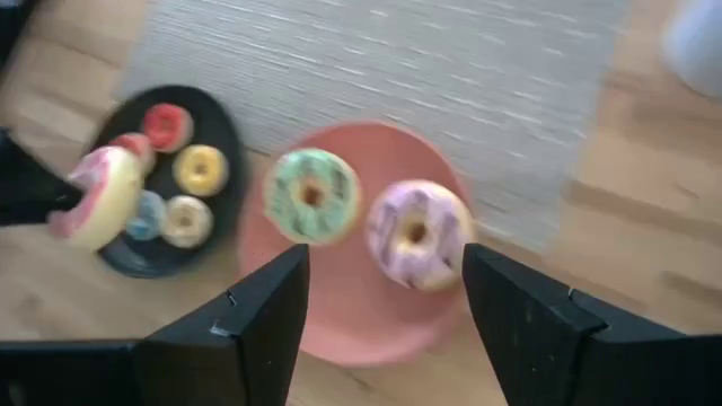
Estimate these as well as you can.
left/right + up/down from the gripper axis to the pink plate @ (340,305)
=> Left: 2.7 centimeters, down: 14.0 centimeters
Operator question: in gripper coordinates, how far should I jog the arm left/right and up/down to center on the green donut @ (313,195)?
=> Left: 4.9 centimeters, down: 4.9 centimeters
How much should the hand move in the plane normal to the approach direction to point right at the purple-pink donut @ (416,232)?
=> Right: 3.5 centimeters, down: 6.7 centimeters
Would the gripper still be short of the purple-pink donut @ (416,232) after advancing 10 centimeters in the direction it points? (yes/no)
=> Yes
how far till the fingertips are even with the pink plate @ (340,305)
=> 17.2 centimeters
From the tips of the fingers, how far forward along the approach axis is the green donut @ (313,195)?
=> 20.0 centimeters
